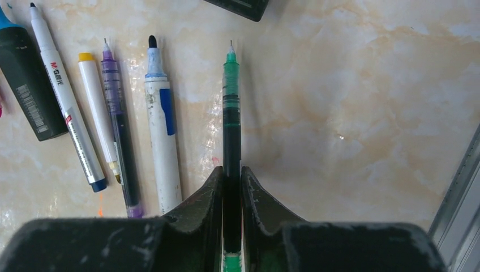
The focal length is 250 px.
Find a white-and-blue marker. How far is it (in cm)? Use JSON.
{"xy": [161, 125], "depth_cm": 14.6}
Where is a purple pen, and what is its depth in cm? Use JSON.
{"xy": [119, 130], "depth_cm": 16.0}
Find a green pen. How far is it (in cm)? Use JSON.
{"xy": [231, 102], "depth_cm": 12.6}
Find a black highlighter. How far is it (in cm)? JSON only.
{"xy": [29, 96], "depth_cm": 16.3}
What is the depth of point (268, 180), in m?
0.15
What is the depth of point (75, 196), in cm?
18.8
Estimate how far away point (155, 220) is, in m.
0.04
